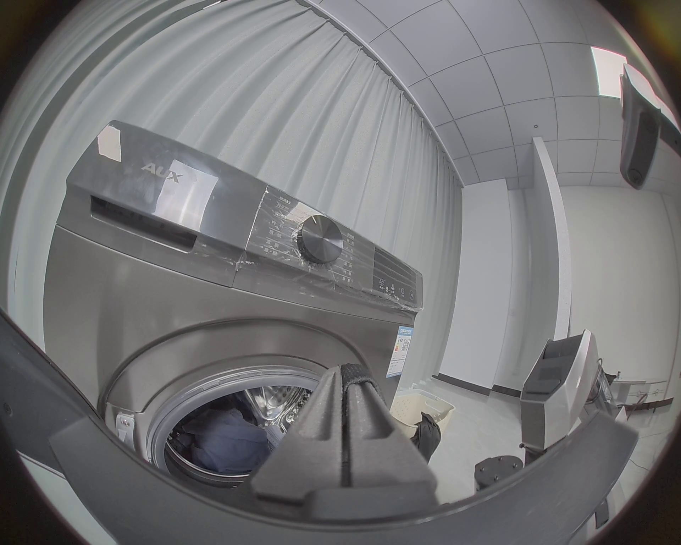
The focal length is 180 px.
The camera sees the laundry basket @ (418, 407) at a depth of 0.8 metres.
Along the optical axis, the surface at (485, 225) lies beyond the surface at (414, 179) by 0.7 metres.
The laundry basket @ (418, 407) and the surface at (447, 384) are 1.5 metres apart.
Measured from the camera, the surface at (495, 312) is 1.8 metres away.
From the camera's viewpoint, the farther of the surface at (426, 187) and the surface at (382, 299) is the surface at (426, 187).
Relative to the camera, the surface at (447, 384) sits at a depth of 1.8 metres.
